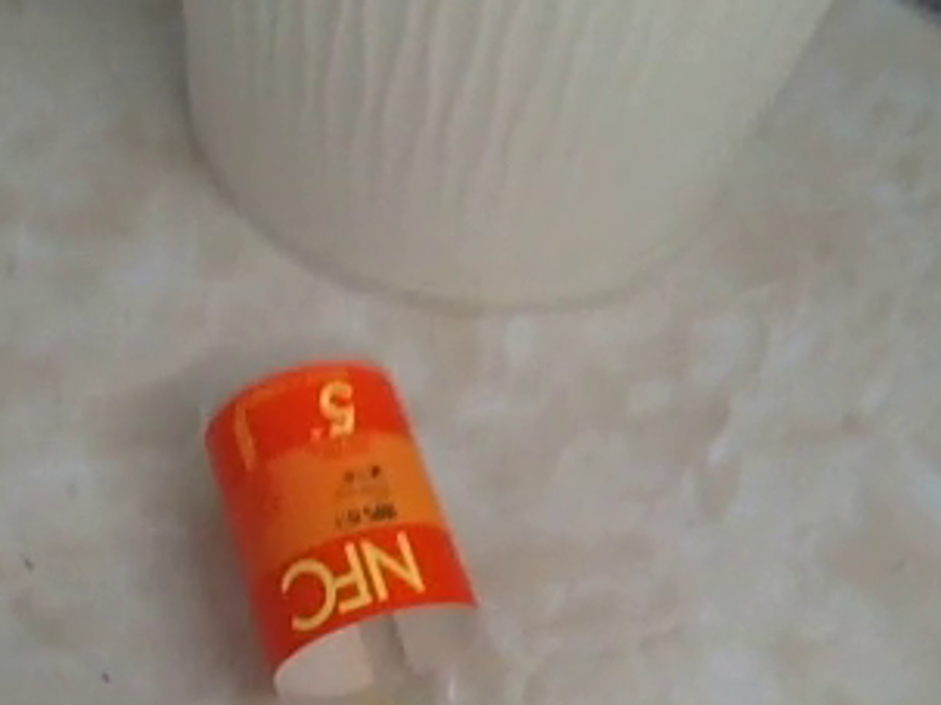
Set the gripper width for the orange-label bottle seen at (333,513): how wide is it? 54mm.
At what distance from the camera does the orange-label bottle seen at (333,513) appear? 313mm.
